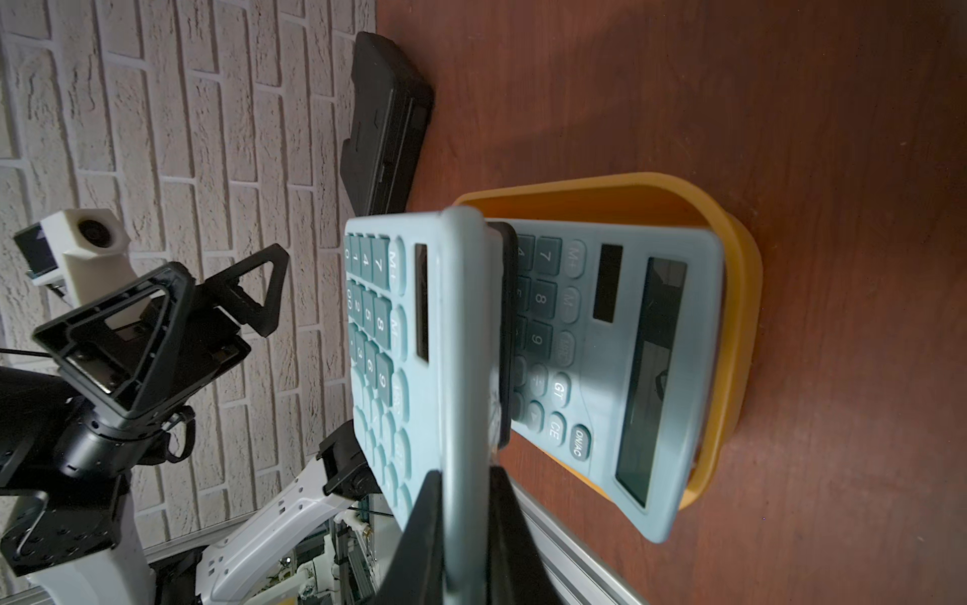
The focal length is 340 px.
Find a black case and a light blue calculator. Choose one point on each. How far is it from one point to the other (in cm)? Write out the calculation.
Black case: pixel (394, 95), depth ≈ 42.6 cm
Light blue calculator: pixel (619, 288), depth ≈ 14.9 cm
Offset in the image plane ≈ 28.0 cm
Depth offset = 42.6 − 14.9 = 27.7 cm
Straight-line distance = √(offset in the image plane² + depth offset²) = √(28.0² + 27.7²) = 39.4 cm
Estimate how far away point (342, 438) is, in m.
0.43
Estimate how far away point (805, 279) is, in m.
0.16
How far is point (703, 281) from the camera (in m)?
0.13
